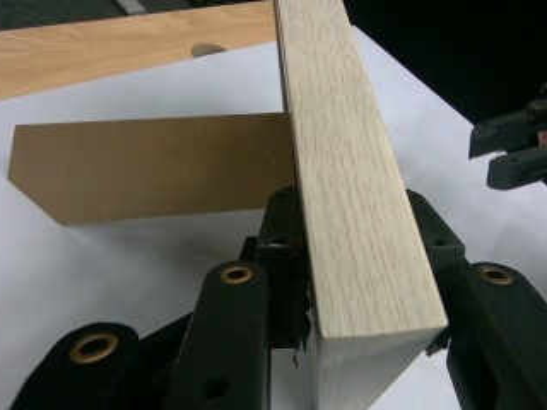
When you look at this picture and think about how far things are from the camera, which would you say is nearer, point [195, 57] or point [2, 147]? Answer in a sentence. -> Between point [2, 147] and point [195, 57], the nearer to the camera turns out to be point [2, 147].
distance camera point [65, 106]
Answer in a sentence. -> Seen from the camera, point [65, 106] lies at a depth of 11.7 inches.
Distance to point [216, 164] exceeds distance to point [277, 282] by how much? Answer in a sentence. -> The camera's distance to point [216, 164] is greater than its distance to point [277, 282] by 5.7 inches.
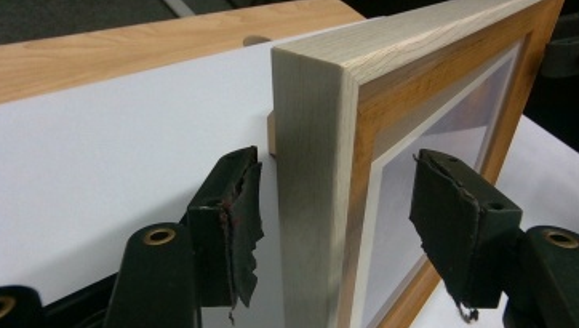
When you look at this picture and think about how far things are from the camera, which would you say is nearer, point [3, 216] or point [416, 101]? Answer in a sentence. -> Between point [416, 101] and point [3, 216], the nearer to the camera turns out to be point [416, 101].
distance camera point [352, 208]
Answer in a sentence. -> Seen from the camera, point [352, 208] lies at a depth of 3.6 inches.
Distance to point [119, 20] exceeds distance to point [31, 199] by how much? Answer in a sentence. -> The camera's distance to point [119, 20] is greater than its distance to point [31, 199] by 47.4 inches.
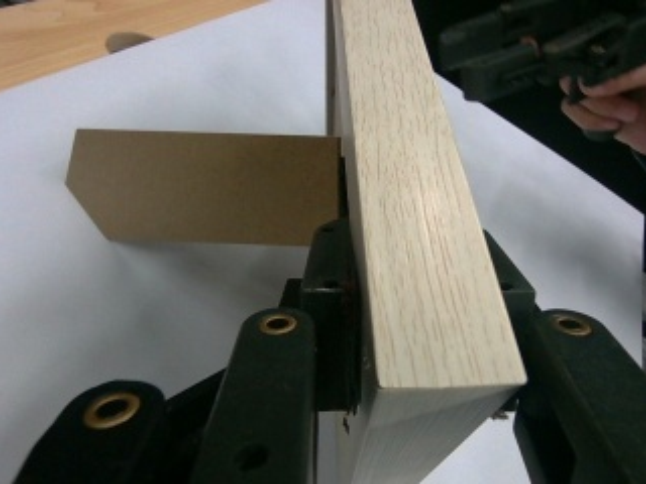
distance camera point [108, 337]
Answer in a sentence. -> Seen from the camera, point [108, 337] lies at a depth of 9.0 inches.
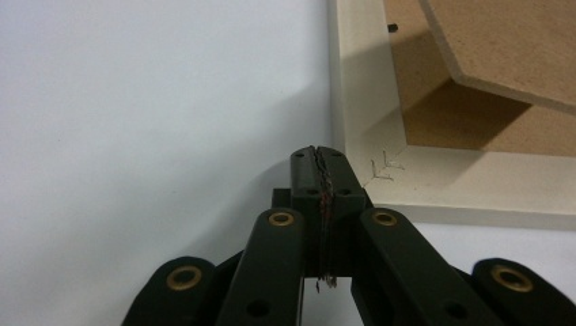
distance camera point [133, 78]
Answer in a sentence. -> Seen from the camera, point [133, 78] lies at a depth of 5.3 inches.
